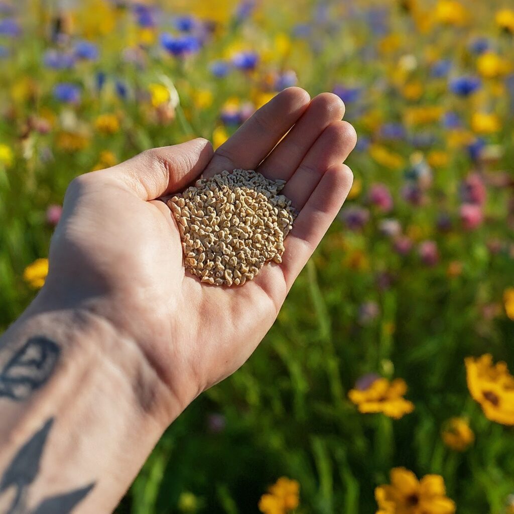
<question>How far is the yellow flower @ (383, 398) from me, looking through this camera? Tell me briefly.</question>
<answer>I'd estimate 60.9 cm.</answer>
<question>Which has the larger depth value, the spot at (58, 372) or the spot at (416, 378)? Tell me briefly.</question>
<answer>I'd go with the spot at (416, 378).</answer>
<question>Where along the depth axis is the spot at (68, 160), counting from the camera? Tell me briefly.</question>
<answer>Close to 84.4 cm.</answer>
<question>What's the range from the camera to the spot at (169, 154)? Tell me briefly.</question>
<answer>Roughly 59.8 cm.</answer>
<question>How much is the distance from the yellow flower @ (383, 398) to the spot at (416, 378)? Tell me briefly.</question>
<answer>Just about 9.0 cm.</answer>
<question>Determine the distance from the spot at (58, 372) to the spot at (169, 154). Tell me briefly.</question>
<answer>Looks like 17.6 cm.</answer>
